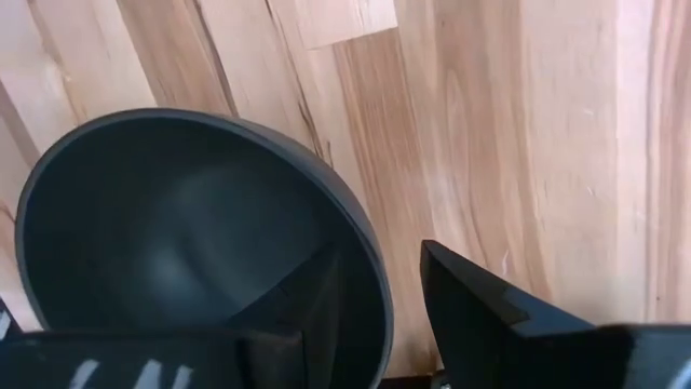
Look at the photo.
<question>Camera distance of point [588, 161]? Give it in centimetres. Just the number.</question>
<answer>16.7</answer>
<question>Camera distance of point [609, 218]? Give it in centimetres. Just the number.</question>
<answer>17.4</answer>
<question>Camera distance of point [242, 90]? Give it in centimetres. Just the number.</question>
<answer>18.1</answer>
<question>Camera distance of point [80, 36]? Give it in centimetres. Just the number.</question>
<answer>18.5</answer>
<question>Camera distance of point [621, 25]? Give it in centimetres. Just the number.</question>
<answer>14.7</answer>
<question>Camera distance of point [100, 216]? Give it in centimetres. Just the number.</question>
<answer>14.8</answer>
